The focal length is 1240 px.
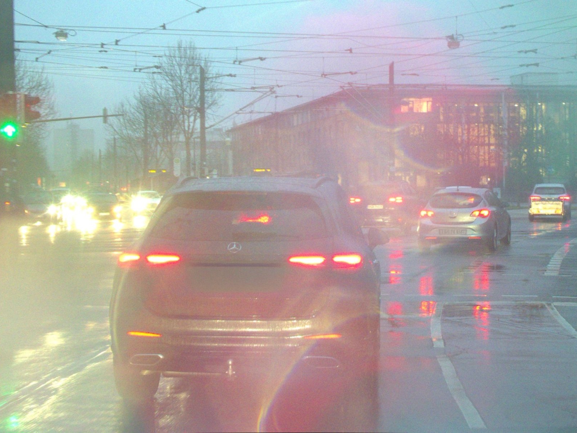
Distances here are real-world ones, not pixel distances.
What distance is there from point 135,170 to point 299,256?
1150mm

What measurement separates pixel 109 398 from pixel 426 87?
2.72m

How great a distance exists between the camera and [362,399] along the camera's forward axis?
7.60 m

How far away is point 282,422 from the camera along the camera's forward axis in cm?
762

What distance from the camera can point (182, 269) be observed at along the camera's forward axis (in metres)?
7.67

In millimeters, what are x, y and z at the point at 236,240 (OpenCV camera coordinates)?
(-324, 147, 7688)

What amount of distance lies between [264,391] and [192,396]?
0.46m

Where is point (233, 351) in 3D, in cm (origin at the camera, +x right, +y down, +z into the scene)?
(-34, 83, 765)

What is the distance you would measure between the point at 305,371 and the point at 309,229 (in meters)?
0.87

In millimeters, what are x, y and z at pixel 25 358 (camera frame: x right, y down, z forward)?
(-1614, 863, 7573)

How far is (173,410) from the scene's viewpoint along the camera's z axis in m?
7.62

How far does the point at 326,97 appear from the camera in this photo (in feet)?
25.3

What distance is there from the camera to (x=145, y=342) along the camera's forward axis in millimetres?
7720

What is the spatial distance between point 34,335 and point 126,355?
1.89 ft

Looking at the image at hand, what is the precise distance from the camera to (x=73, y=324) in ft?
25.4

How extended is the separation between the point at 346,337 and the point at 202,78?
6.01ft

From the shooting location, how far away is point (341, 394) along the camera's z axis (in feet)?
24.8

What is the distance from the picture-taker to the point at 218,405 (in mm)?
7642
